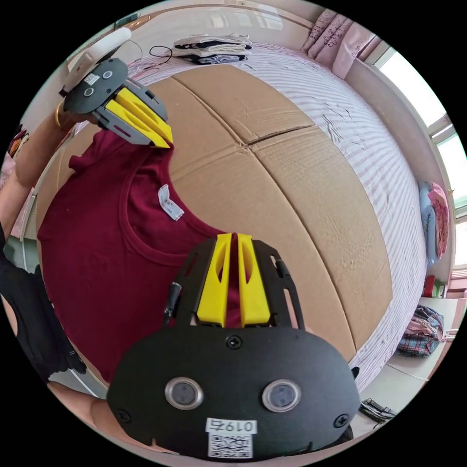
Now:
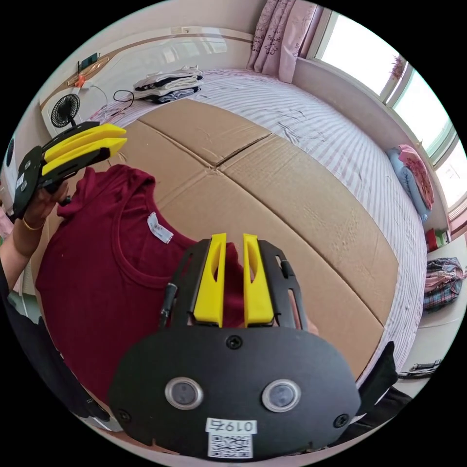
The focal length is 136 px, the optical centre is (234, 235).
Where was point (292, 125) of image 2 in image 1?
[336, 122]
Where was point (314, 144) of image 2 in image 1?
[353, 149]
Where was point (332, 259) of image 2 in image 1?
[336, 274]
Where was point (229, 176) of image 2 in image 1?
[260, 159]
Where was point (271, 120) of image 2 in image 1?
[316, 110]
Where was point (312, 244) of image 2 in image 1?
[322, 255]
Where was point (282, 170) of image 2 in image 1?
[316, 167]
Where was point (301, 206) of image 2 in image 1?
[324, 212]
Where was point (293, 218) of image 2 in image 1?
[313, 222]
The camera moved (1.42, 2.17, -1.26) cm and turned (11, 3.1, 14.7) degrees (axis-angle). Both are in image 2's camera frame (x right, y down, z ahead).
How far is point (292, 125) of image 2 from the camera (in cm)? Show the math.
In image 1: (336, 122)
Lens distortion: too large to triangulate
Estimated depth: about 45.8 cm
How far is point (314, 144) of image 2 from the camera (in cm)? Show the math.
In image 1: (353, 149)
Lens distortion: too large to triangulate
Estimated depth: about 43.1 cm
